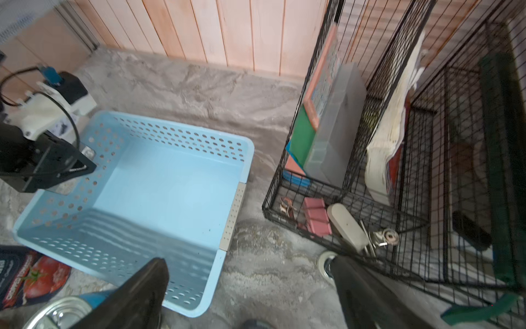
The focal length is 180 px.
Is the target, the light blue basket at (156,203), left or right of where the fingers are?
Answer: Left.
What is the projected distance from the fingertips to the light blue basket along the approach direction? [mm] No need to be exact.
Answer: Approx. 207 millimetres.
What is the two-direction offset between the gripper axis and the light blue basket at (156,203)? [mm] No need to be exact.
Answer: Left 181 millimetres, then down 126 millimetres.
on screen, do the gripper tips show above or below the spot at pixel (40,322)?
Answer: Above.
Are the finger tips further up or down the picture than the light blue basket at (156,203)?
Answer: Down.
